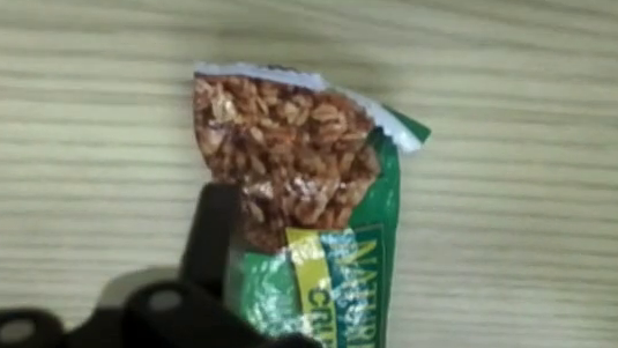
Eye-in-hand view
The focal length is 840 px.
From the camera's point of view, is the green granola bar at (304, 172) more than 110 mm away?

yep

depth of the spot at (459, 175)
Tell me briefly.

223 mm.

How far away does the spot at (258, 80) sit from the point where this was shot? Tell me briefly.

Roughly 196 mm from the viewpoint.

